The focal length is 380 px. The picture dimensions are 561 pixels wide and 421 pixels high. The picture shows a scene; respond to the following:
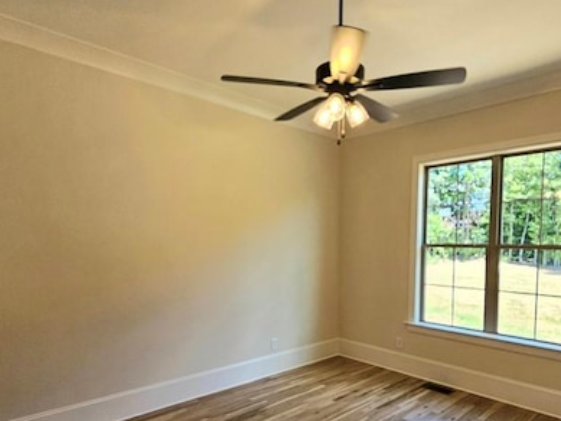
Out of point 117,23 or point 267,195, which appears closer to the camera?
point 117,23

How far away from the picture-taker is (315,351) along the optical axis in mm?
4372

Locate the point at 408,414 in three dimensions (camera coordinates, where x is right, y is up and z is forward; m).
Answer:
(1.08, -1.71, 2.93)

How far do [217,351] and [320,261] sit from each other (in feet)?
5.50

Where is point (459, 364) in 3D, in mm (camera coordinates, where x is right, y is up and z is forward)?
(1788, -1537, 3533)

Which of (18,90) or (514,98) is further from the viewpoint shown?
(514,98)

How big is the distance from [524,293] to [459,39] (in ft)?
7.28

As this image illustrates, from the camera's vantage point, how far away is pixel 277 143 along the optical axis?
4.24m

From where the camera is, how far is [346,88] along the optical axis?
218cm

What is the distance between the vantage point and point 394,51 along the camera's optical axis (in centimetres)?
295

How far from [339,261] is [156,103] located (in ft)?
8.99

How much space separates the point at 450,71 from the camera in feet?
6.62

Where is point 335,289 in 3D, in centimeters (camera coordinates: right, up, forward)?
(71, -102, 471)

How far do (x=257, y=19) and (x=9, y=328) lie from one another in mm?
2577

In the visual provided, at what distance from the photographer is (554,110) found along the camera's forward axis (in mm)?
3216

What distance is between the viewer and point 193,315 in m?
3.42

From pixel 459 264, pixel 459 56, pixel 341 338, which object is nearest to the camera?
pixel 459 56

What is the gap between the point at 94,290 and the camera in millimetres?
2919

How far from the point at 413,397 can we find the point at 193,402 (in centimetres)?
200

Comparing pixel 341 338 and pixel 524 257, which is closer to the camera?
pixel 524 257

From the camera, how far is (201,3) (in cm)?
248

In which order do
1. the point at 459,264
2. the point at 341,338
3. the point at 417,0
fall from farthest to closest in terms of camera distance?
the point at 341,338
the point at 459,264
the point at 417,0

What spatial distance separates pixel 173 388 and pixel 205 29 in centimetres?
281
